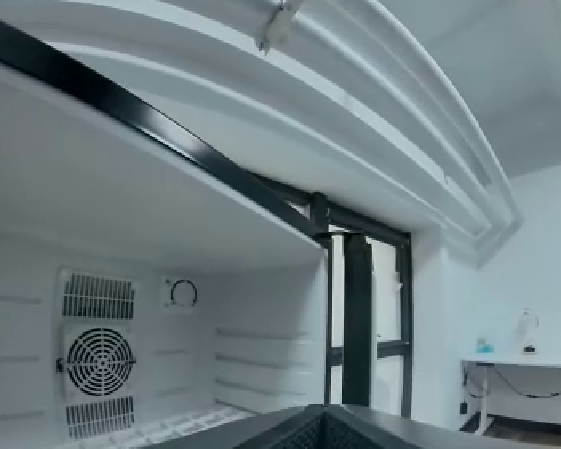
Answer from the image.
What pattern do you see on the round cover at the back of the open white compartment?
It has concentric rings of curved slots crossed by spokes.
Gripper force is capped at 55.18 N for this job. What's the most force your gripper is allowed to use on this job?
My gripper force is capped at 55.18 N.
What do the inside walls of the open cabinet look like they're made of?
They look like they're made of smooth white molded plastic.
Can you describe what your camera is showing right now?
I'm looking into an empty, open white refrigerated cabinet with a fan on its back wall, with a dark-framed window and a white table in the room beyond.
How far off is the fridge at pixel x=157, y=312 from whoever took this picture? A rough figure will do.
0.3 m
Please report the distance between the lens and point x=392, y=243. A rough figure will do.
1.6 m
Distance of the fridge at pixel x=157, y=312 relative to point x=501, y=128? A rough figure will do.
3.0 m
